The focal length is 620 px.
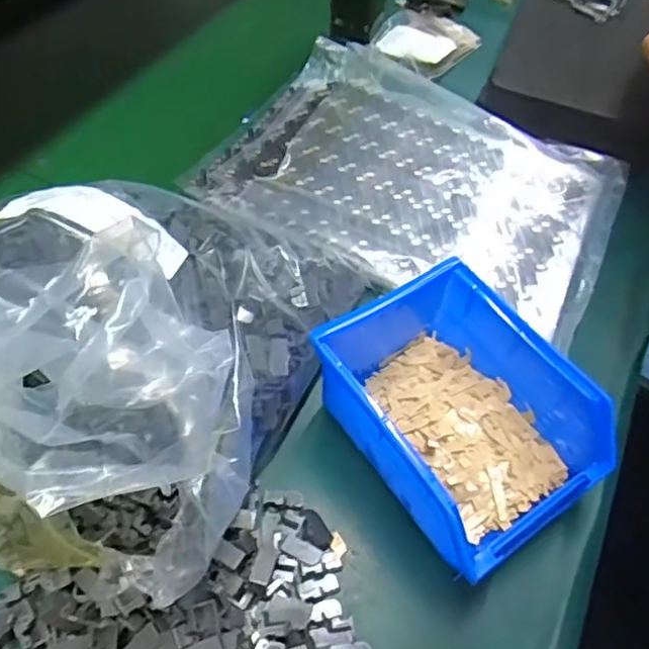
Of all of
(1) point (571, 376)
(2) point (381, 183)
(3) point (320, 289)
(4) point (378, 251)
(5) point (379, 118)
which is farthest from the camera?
(5) point (379, 118)

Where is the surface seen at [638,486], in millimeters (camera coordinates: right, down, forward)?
(268, 139, 533)

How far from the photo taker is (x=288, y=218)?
0.450 m

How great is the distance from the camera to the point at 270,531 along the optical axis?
33.1 cm

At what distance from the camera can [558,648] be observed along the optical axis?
1.013 ft

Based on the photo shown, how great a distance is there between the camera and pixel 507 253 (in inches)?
17.72

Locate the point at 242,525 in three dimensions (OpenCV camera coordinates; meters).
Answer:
(-0.043, 0.105, 0.325)

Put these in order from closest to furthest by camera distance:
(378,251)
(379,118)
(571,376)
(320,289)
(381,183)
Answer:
(571,376) < (320,289) < (378,251) < (381,183) < (379,118)

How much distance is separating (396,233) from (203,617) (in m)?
0.280

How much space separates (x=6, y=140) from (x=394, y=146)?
1.488 ft

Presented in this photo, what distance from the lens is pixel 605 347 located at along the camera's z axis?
1.362 feet

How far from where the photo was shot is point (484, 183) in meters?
0.490

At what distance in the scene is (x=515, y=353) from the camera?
1.147 ft

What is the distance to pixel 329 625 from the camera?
30.5 centimetres

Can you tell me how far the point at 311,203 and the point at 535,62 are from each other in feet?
0.831

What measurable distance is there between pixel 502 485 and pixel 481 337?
8.5 centimetres

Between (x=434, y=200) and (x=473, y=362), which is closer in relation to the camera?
(x=473, y=362)

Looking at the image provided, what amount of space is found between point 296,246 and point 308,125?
0.171 metres

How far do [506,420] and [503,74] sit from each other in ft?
1.105

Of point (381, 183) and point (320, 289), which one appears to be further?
point (381, 183)

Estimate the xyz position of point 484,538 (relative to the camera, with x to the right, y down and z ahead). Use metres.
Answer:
(0.085, 0.113, 0.329)

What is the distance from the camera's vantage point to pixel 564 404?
1.100ft

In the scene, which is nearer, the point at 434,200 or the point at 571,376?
the point at 571,376
